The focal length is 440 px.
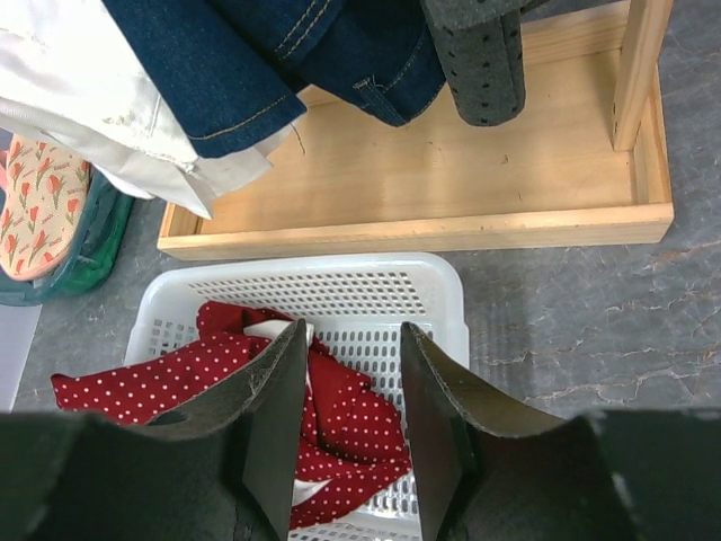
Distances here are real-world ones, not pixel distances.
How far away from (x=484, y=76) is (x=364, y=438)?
325 millimetres

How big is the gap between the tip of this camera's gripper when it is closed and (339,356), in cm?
33.9

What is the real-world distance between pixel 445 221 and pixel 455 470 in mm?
381

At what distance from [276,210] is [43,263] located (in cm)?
33.6

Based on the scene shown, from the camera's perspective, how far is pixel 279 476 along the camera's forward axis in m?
0.10

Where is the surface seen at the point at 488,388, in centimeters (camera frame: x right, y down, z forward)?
(2.7, 2.4, 9.1)

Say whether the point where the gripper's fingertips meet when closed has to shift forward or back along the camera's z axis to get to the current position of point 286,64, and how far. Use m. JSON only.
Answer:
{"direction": "forward", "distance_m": 0.091}

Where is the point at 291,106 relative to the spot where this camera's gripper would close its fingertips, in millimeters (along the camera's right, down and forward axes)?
(-33, -106, 77)

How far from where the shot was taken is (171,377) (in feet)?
1.30

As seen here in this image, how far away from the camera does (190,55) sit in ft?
0.65

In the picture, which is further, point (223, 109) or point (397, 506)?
point (397, 506)

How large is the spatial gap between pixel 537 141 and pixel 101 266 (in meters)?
0.62

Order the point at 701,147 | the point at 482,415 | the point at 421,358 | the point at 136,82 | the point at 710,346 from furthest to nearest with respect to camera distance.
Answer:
the point at 701,147 > the point at 710,346 > the point at 136,82 > the point at 421,358 > the point at 482,415

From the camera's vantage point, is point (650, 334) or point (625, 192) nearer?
point (650, 334)

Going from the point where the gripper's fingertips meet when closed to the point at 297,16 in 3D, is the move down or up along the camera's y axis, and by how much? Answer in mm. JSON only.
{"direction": "up", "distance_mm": 145}

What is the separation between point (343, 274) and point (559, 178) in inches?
9.53

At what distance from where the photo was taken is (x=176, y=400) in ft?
1.28

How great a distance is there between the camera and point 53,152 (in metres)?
0.66

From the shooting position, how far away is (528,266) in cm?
43.5

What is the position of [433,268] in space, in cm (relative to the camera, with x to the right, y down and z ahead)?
(6.1, -0.2, 36.3)

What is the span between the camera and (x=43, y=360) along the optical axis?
0.67 metres

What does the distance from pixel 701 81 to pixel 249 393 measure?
53.6 centimetres

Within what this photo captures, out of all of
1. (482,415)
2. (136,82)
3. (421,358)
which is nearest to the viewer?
(482,415)

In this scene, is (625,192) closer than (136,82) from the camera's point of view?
No

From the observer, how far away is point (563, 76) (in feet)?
1.56

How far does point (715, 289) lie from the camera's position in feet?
1.21

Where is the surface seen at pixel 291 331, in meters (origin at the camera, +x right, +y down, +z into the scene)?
(-0.021, 0.018, 0.135)
